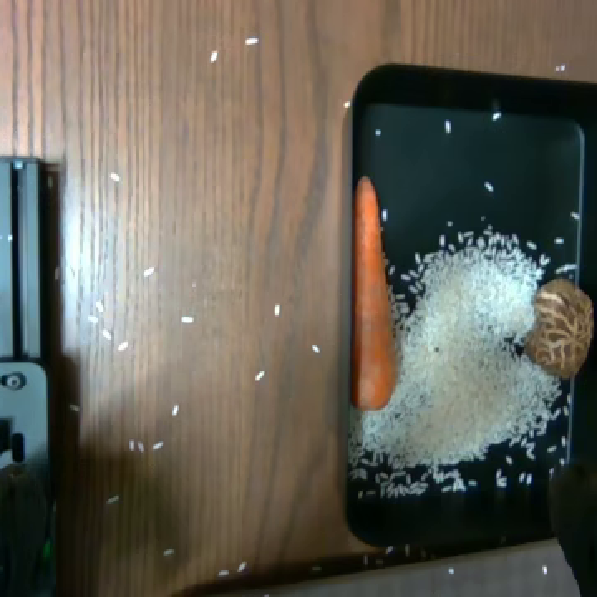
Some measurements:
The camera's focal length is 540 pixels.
1. Sideways and up-down adjustment to point the claw at the shallow black rectangular tray at <554, 151>?
6.6 in to the right, then 0.2 in up.
2. Give me the range from the camera to the carrot at <373, 334>.
About 12.2 in.
3. Do I correct left or right to get aligned with the carrot at <373, 334>?
Right.
4. what is distance of the shallow black rectangular tray at <554, 151> to the camera
About 13.8 in.
